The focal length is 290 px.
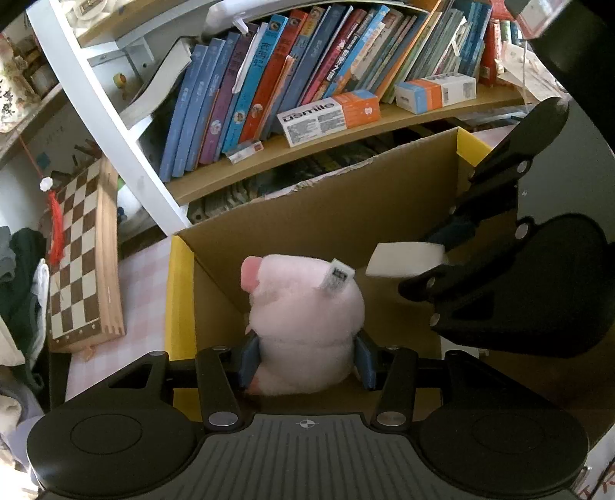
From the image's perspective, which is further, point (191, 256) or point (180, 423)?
point (191, 256)

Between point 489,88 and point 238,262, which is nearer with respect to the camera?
point 238,262

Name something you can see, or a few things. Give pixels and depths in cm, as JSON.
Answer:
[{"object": "chessboard", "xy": [82, 254], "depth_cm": 29.2}, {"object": "bookshelf", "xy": [346, 138], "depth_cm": 37.9}, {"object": "pink plush pig", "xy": [307, 312], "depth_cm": 12.9}, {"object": "open cardboard box", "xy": [334, 200], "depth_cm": 20.4}, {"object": "pink checked cloth", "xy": [142, 276], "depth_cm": 36.2}]

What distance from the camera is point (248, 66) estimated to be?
0.326m

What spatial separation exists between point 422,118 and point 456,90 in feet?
0.289

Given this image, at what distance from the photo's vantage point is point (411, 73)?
37.6 cm

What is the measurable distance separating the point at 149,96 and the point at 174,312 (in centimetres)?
31.1

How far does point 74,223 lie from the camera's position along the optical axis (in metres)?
0.310

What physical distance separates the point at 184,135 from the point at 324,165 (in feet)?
0.824

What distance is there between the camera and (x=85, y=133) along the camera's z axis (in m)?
0.457

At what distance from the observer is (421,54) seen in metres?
0.352

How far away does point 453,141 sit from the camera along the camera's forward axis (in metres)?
0.189

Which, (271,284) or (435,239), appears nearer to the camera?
(271,284)

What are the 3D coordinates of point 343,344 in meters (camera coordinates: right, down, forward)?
(0.016, 0.037, 0.132)

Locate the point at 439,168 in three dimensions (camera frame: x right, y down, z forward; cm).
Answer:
(10.5, -7.7, 20.3)

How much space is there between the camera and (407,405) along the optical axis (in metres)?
0.064

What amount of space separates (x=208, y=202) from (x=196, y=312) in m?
0.317

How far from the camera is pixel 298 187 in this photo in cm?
19.5
